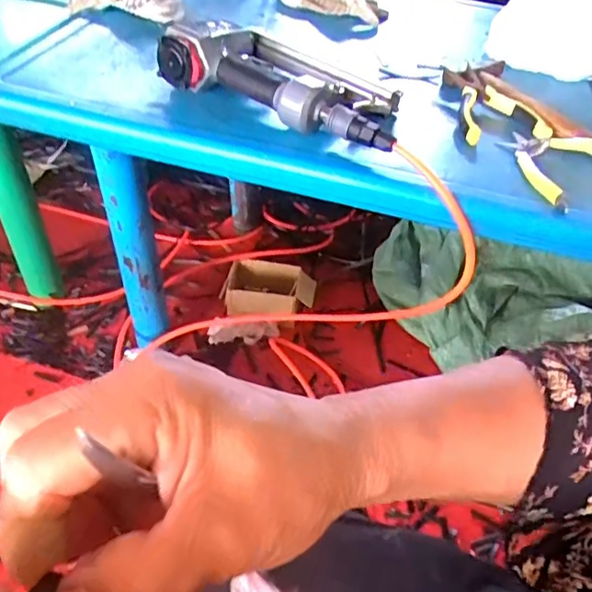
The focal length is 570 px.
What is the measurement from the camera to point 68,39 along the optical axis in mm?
767

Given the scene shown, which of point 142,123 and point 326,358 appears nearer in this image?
point 142,123

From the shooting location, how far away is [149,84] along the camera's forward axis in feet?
2.24

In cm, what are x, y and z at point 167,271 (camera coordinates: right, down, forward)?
(-28.1, -5.3, 125.2)

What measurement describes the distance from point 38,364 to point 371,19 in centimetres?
79.9

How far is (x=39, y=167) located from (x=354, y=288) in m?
0.88

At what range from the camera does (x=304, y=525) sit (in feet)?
0.54

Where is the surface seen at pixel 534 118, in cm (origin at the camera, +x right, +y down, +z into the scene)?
(28.1, -21.0, 67.4)

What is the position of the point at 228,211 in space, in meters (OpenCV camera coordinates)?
(-0.168, -0.208, 1.415)

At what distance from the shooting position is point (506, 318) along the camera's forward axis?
1.00 m

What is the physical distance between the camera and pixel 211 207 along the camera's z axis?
141.4 cm

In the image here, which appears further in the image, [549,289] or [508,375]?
[549,289]

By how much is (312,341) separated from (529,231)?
619 millimetres

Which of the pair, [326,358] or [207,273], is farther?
[207,273]

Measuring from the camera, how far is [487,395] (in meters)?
0.23

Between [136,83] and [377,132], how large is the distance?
31.2 centimetres

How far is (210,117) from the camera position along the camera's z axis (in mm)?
643

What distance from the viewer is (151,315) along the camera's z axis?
0.94m

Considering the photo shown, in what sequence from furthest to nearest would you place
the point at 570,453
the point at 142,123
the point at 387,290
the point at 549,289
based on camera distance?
the point at 387,290, the point at 549,289, the point at 142,123, the point at 570,453

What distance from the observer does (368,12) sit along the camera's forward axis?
90.7 cm

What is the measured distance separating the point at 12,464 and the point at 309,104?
1.716 ft

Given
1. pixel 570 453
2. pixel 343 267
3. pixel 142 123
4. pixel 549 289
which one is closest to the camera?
pixel 570 453

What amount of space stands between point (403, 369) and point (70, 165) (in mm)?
994
